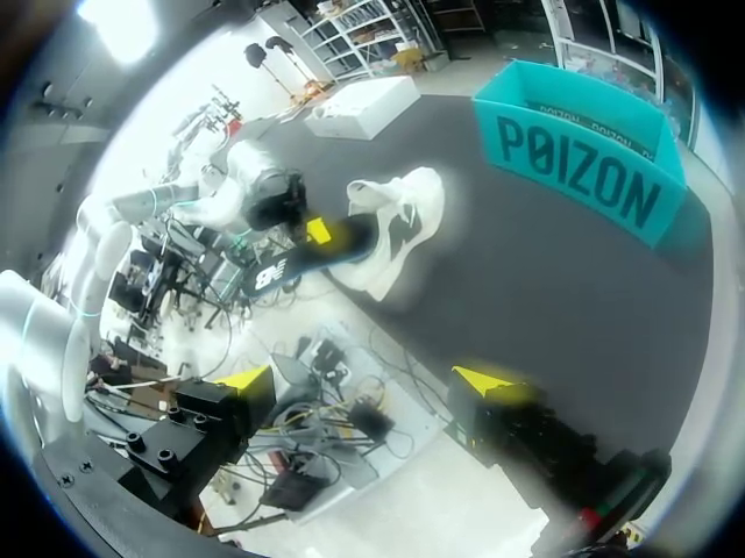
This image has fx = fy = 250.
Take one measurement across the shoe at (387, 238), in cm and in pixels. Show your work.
Physical size ≈ 21.9 cm
Endpoints: (375, 299), (400, 178)
Size in the image = √((400 - 375)² + (299 - 178)²) = 124 px
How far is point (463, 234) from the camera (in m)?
0.401
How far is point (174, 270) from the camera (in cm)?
281.4
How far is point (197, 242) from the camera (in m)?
1.943
